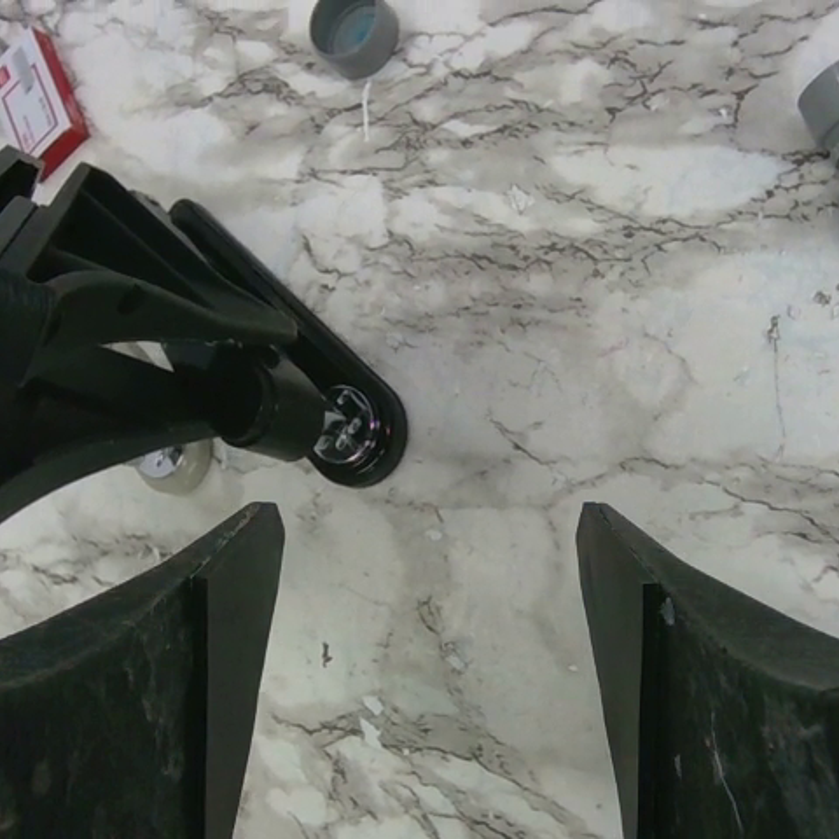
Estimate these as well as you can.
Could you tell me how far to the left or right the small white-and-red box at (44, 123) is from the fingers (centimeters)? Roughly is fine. 20cm left, roughly.
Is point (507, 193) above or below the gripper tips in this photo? In the photo, point (507, 193) is above the gripper tips.
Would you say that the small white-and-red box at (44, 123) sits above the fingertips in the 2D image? Yes.
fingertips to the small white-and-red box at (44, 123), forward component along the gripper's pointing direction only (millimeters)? 266mm or so.
